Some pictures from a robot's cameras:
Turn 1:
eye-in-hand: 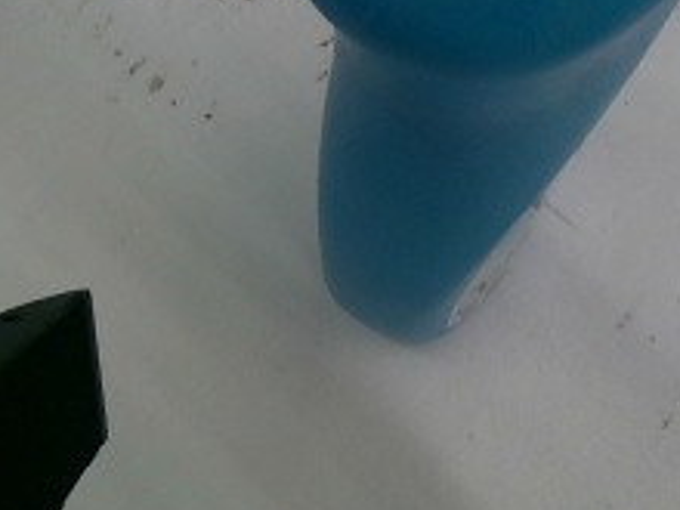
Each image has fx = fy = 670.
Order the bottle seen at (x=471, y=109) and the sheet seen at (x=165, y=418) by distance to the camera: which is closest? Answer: the bottle
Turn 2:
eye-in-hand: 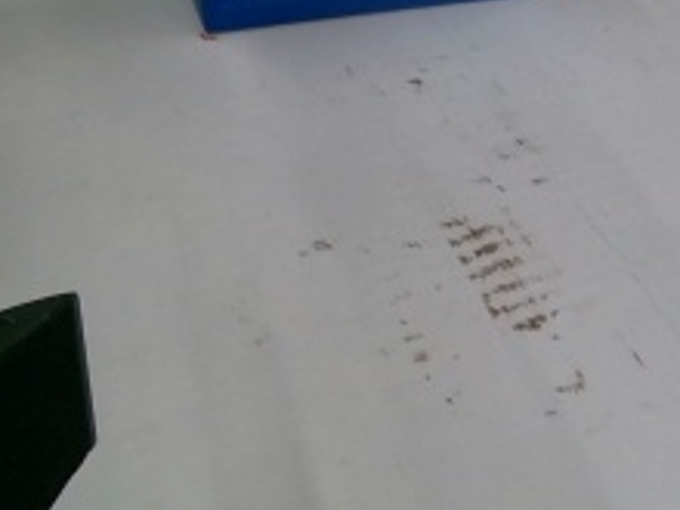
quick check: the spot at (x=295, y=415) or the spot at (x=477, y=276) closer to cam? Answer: the spot at (x=295, y=415)
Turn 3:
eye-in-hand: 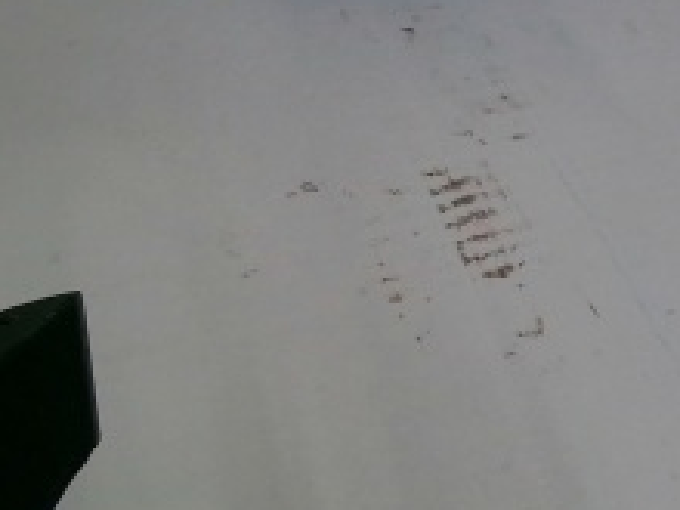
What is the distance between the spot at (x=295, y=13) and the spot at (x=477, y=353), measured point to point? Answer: approx. 246 mm
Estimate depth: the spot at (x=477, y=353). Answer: approx. 298 mm
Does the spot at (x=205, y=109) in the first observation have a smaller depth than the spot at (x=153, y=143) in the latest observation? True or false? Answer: true
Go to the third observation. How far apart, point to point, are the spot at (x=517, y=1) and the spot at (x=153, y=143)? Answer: approx. 263 mm
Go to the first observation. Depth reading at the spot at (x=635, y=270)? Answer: approx. 205 mm
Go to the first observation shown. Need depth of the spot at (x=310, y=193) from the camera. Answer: approx. 219 mm
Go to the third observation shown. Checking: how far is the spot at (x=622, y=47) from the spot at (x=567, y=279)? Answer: approx. 195 mm
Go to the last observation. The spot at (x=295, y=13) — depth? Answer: approx. 421 mm
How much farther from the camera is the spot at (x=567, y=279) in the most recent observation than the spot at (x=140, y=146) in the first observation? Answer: 99 mm
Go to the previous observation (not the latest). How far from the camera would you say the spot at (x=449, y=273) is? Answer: approx. 316 mm
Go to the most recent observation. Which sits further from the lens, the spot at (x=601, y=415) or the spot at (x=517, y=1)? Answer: the spot at (x=517, y=1)
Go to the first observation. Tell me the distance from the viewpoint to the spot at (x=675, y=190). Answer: approx. 213 mm
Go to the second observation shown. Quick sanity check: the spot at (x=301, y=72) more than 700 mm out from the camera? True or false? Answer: false
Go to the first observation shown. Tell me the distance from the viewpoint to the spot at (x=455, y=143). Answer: approx. 87 mm
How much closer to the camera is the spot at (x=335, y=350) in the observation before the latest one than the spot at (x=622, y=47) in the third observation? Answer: 148 mm
